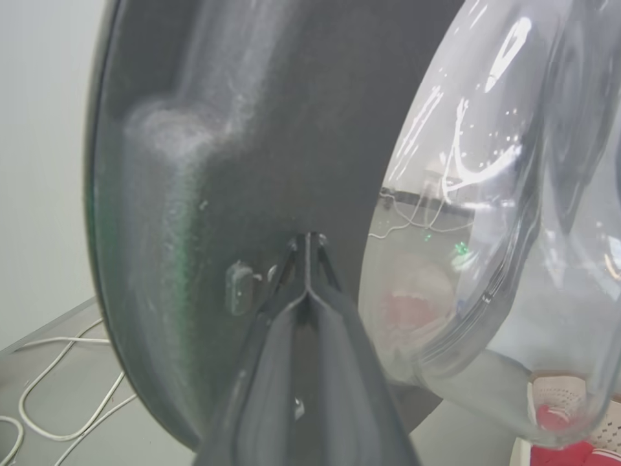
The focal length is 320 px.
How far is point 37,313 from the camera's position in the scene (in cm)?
68.0

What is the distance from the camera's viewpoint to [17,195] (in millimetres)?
573

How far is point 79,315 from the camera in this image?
0.86 m

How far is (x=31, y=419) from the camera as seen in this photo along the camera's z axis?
61.7cm

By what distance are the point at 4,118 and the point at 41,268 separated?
30.5 cm

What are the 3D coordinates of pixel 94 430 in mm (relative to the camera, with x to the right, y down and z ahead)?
(-411, 376, 594)

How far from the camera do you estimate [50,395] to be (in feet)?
2.17

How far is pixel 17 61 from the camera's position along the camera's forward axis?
0.50 meters

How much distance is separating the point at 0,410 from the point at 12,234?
377mm

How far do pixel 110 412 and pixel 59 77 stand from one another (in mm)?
643

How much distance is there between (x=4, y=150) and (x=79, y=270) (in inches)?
11.70

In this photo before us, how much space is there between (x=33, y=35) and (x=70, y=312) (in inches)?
23.04

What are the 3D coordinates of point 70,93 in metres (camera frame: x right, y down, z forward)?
(-0.450, -0.261, 0.575)

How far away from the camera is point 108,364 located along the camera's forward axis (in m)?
0.72

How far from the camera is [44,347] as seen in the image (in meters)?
0.77

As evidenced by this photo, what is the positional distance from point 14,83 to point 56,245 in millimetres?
319

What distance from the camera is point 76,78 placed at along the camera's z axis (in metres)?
0.57

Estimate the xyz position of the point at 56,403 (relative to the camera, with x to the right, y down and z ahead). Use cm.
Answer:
(-52.6, 35.4, 64.5)
